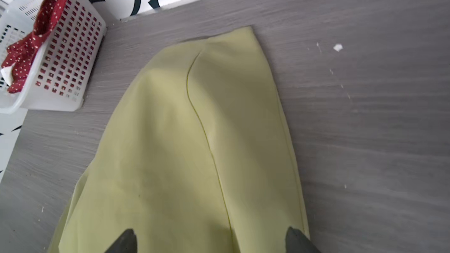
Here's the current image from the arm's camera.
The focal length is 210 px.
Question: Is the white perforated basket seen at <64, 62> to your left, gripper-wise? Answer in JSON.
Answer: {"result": true}

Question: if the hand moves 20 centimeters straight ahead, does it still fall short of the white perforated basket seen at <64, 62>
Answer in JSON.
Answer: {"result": true}

